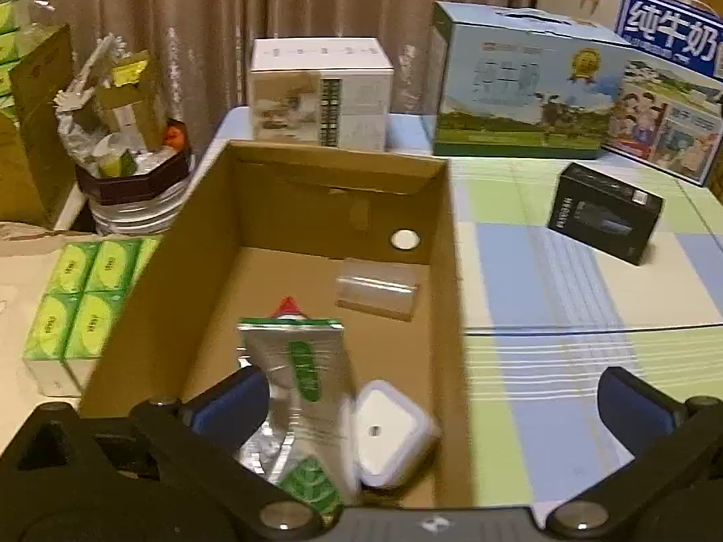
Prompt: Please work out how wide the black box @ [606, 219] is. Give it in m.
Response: 0.088 meters

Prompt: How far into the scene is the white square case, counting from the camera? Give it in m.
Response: 0.320 meters

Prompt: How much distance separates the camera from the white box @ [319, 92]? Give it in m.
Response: 0.598 meters

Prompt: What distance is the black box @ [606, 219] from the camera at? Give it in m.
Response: 0.565 meters

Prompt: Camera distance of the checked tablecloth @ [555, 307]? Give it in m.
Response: 0.507 meters

